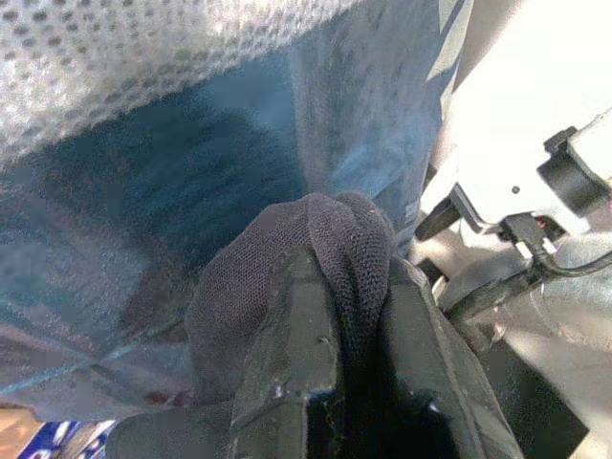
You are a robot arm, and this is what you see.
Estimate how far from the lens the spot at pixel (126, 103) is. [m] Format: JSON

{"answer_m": 0.170}

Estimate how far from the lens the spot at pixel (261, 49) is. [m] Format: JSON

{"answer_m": 0.198}

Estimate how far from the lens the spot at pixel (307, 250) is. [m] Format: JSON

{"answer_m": 0.084}

